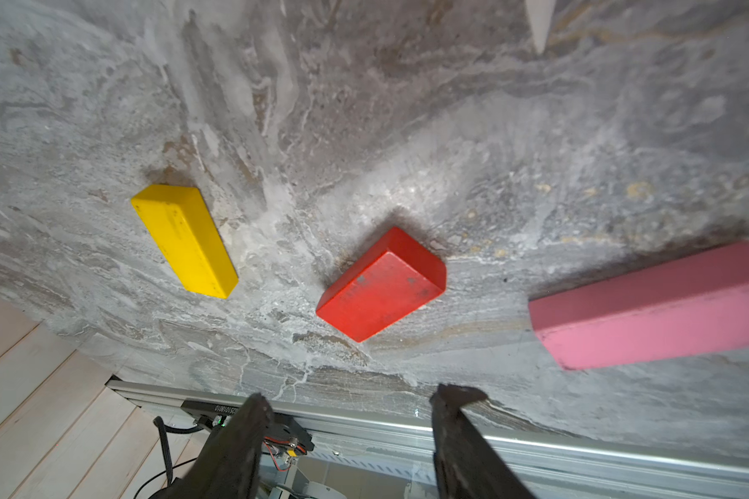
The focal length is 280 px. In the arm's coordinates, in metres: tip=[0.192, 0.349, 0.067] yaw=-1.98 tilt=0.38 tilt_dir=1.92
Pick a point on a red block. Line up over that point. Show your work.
Red block: pixel (381, 284)
Spot straight below the gripper: (379, 308)
Gap right in the image ≈ 0.000 m
Gap up in the image ≈ 0.015 m
Image right, in the arm's axes = (cos(yaw), sin(yaw)) = (cos(-1.98), sin(-1.98)) = (-0.398, -0.917)
Image up, in the arm's axes = (-sin(yaw), cos(yaw)) = (0.917, -0.398)
Move = gap right * image right + gap up * image up = 0.000 * (-0.398, -0.917) + 0.015 * (0.917, -0.398) = (0.014, -0.006) m
Goal = tip + move = (0.192, 0.349) + (0.014, -0.006) = (0.206, 0.343) m
Length of the move = sqrt(0.014^2 + (-0.006)^2) = 0.015 m
Lined up before moving (within 0.02 m)? 0.015 < 0.02, so yes
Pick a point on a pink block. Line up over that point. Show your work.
Pink block: pixel (653, 306)
Spot straight below the gripper: (379, 308)
Gap right in the image ≈ 0.085 m
Gap up in the image ≈ 0.030 m
Image right, in the arm's axes = (cos(yaw), sin(yaw)) = (cos(-1.98), sin(-1.98)) = (-0.398, -0.917)
Image up, in the arm's axes = (-sin(yaw), cos(yaw)) = (0.917, -0.398)
Move = gap right * image right + gap up * image up = 0.085 * (-0.398, -0.917) + 0.030 * (0.917, -0.398) = (-0.006, -0.090) m
Goal = tip + move = (0.192, 0.349) + (-0.006, -0.090) = (0.186, 0.259) m
Length of the move = sqrt((-0.006)^2 + (-0.090)^2) = 0.090 m
Lined up before moving (within 0.02 m)? 0.090 >= 0.02, so no
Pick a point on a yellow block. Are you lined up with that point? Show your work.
Yellow block: pixel (185, 241)
Spot straight below the gripper: (379, 308)
Gap right in the image ≈ -0.094 m
Gap up in the image ≈ 0.016 m
Image right, in the arm's axes = (cos(yaw), sin(yaw)) = (cos(-1.98), sin(-1.98)) = (-0.398, -0.917)
Image up, in the arm's axes = (-sin(yaw), cos(yaw)) = (0.917, -0.398)
Move = gap right * image right + gap up * image up = -0.094 * (-0.398, -0.917) + 0.016 * (0.917, -0.398) = (0.052, 0.080) m
Goal = tip + move = (0.192, 0.349) + (0.052, 0.080) = (0.244, 0.429) m
Length of the move = sqrt(0.052^2 + 0.080^2) = 0.095 m
Lined up (within 0.02 m)? 0.095 >= 0.02, so no
